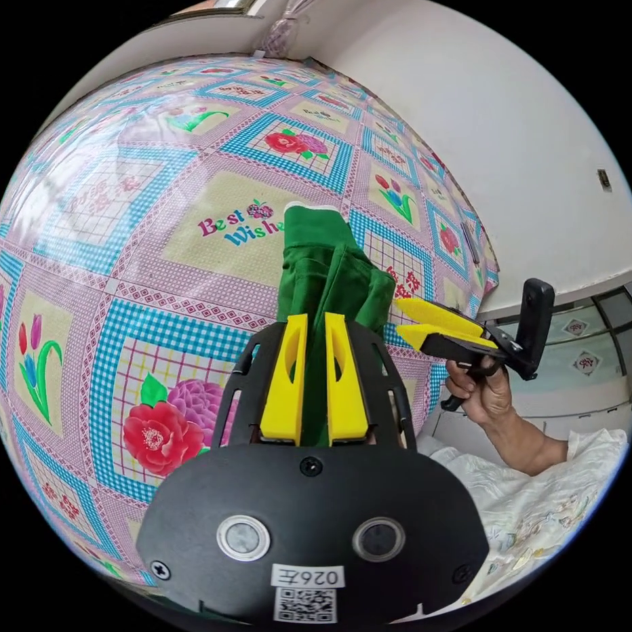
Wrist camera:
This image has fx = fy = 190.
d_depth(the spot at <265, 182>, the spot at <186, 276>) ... 7 cm
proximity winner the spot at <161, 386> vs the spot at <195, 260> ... the spot at <161, 386>
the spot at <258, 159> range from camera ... 27 cm
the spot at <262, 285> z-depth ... 23 cm
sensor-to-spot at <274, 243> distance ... 25 cm
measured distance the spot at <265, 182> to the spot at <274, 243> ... 12 cm
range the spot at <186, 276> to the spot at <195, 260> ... 2 cm
